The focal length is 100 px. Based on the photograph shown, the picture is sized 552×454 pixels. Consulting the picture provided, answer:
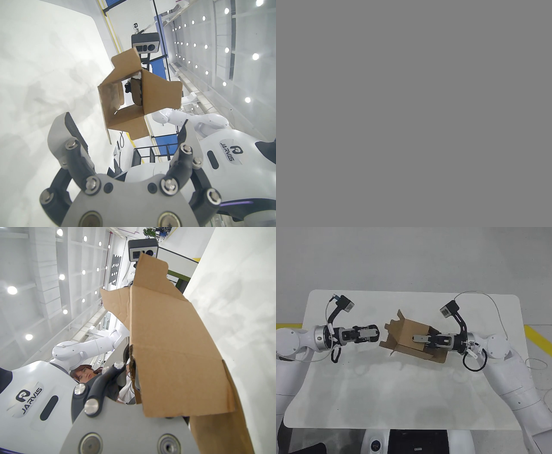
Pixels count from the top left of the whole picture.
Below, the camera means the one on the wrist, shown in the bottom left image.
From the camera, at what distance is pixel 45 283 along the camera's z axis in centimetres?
357.0

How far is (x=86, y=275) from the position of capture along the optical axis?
16.747 feet

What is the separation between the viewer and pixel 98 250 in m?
5.106

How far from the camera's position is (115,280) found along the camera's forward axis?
6.182 metres

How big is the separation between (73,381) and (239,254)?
2.183ft

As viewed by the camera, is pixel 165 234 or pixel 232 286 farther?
pixel 165 234

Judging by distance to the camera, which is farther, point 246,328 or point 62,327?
point 62,327

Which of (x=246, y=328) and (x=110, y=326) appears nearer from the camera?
(x=246, y=328)

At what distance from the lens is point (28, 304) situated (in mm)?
3352

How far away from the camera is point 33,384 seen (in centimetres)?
27.7

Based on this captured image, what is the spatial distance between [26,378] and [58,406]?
13.5cm

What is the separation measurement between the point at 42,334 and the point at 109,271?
4.852 meters

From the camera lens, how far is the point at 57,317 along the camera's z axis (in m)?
4.398

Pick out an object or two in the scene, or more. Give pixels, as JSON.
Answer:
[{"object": "carton", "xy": [172, 356]}]

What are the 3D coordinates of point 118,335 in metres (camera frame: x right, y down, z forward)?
(-0.095, 0.002, 0.532)

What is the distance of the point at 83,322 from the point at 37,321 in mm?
2318

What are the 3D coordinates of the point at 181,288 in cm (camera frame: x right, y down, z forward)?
(41.0, -41.9, 91.5)

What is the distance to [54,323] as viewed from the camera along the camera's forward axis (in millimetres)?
4314
